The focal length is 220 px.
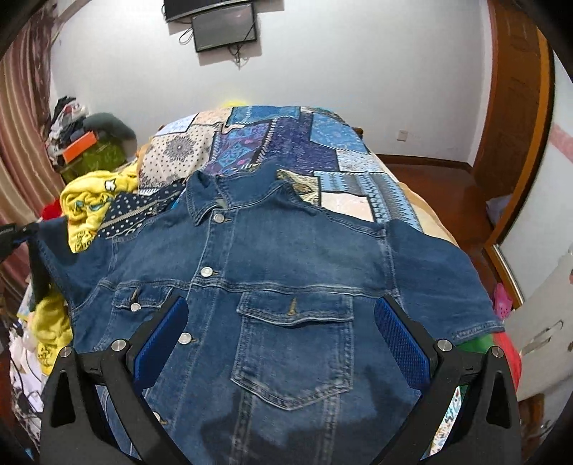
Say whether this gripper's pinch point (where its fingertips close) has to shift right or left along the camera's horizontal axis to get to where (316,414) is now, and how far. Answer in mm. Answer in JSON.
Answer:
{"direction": "right", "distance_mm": 28}

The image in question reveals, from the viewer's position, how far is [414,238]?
0.930 ft

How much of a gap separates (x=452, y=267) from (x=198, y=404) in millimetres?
358

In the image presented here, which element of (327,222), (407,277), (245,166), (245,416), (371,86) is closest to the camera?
(245,416)

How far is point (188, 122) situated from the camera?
659mm

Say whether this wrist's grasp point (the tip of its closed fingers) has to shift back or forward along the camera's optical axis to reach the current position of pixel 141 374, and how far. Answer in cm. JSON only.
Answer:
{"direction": "back", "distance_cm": 7.4}

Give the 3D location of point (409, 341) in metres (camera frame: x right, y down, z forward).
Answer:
(0.051, 0.041, 0.069)

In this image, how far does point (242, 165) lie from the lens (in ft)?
1.689

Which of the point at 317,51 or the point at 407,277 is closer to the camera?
the point at 407,277

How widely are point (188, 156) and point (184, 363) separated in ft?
1.932

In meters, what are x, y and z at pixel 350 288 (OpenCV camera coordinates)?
(0.086, 0.063, 0.254)

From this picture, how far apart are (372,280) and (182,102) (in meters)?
1.603

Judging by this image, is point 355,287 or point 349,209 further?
point 349,209

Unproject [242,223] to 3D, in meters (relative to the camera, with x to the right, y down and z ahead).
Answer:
(-0.057, -0.021, 0.344)

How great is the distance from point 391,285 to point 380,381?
129mm

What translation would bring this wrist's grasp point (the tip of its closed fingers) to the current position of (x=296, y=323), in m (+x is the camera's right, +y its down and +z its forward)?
(0.017, 0.055, 0.090)

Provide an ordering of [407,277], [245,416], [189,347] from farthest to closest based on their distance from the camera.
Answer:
1. [407,277]
2. [189,347]
3. [245,416]

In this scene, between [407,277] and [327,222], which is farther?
[327,222]

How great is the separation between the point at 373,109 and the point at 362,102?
0.338 ft

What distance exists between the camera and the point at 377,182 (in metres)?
0.443

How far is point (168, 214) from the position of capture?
1.244 ft

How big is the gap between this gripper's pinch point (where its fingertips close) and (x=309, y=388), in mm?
99

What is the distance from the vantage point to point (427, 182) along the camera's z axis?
1364 millimetres

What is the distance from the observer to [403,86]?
3.643 feet

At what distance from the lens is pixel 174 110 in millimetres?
1267

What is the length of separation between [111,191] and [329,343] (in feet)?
2.082

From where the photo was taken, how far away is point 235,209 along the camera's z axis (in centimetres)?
35.7
